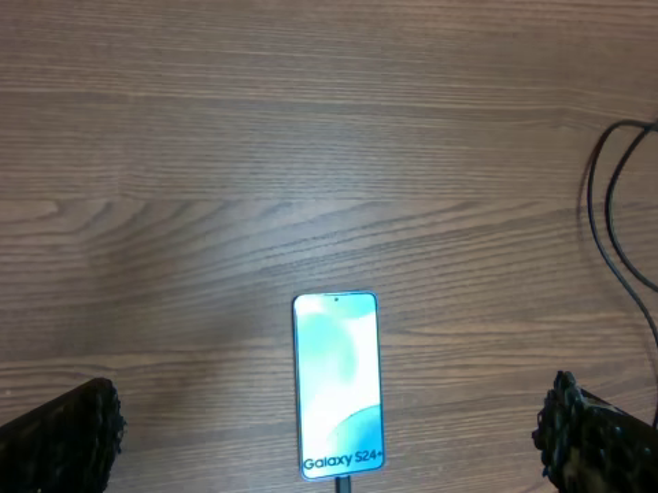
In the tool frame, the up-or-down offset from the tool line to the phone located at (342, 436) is 24.6 cm down.
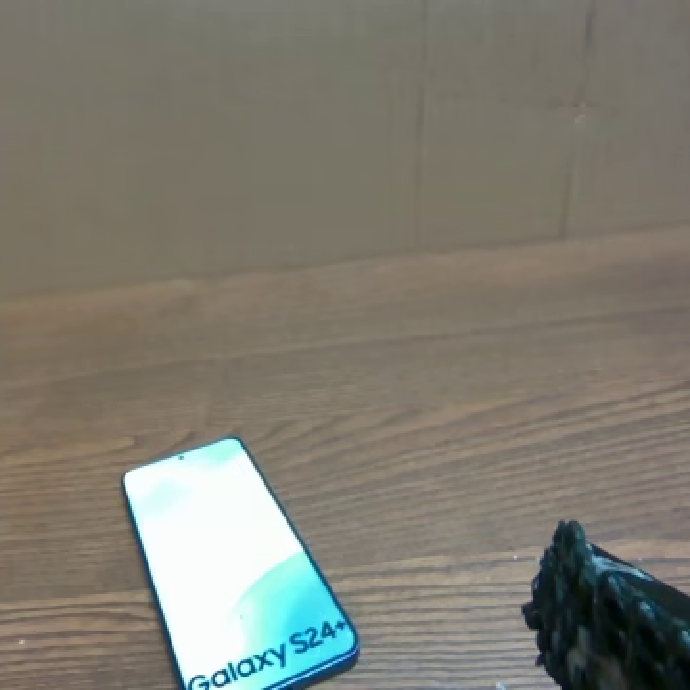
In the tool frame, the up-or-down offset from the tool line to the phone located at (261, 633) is 15.3 cm down.
